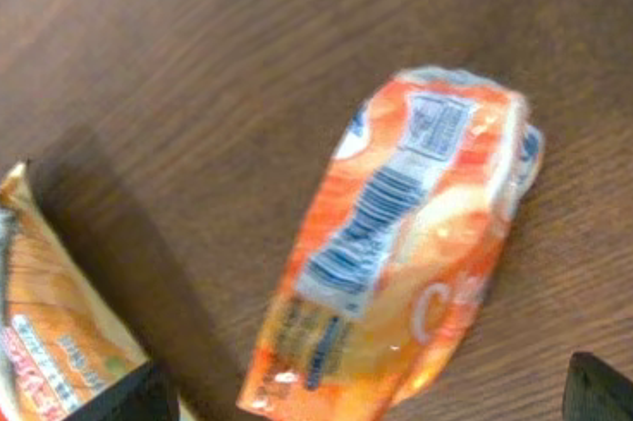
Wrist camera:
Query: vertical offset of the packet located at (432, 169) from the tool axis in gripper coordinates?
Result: Up: 0.032 m
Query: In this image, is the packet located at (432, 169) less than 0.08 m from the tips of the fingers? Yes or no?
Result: Yes
